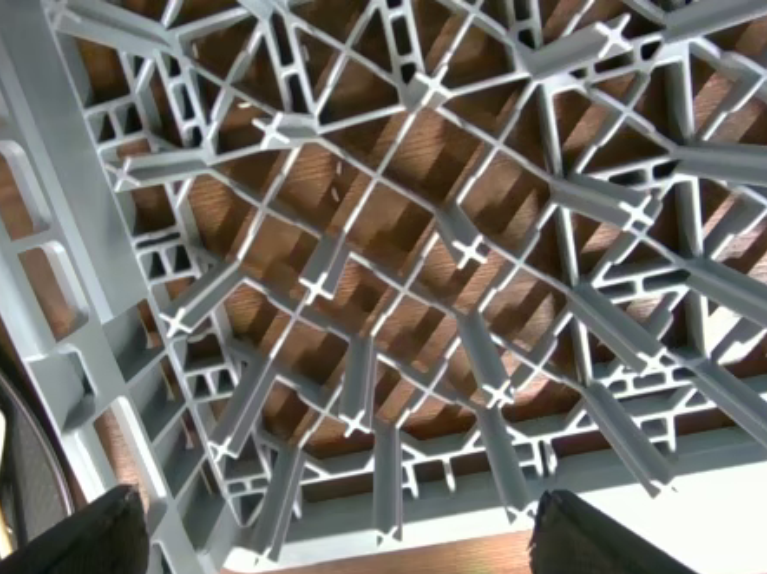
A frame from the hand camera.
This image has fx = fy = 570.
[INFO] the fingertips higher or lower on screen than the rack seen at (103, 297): lower
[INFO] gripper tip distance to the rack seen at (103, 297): 7.2 inches
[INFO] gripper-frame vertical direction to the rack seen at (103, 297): down
